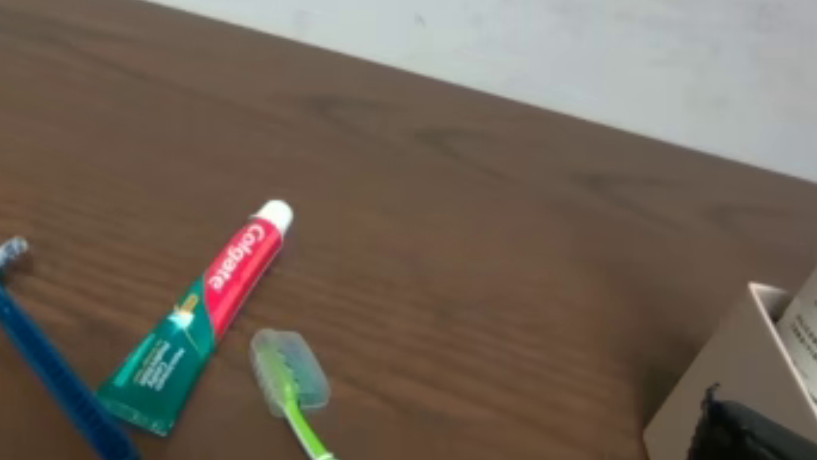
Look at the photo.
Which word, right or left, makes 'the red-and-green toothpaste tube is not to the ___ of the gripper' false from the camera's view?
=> Left
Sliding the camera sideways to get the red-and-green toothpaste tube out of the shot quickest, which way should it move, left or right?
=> Right
